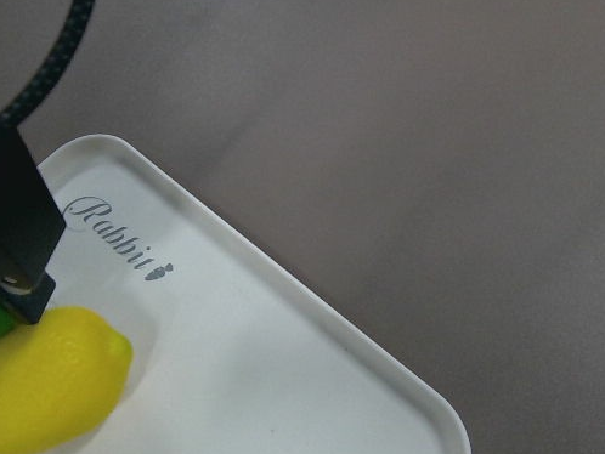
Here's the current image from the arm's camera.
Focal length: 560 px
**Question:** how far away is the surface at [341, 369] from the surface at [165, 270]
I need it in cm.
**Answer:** The distance is about 11.7 cm.

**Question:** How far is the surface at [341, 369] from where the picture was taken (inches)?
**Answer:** Approximately 11.1 in.

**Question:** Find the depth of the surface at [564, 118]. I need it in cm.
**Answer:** 33.6 cm or so.

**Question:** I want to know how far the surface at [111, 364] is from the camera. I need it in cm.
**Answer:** I'd say 26.3 cm.

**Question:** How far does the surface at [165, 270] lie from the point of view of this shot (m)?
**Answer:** Maybe 0.324 m.

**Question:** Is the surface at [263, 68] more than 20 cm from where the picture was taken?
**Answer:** Yep.

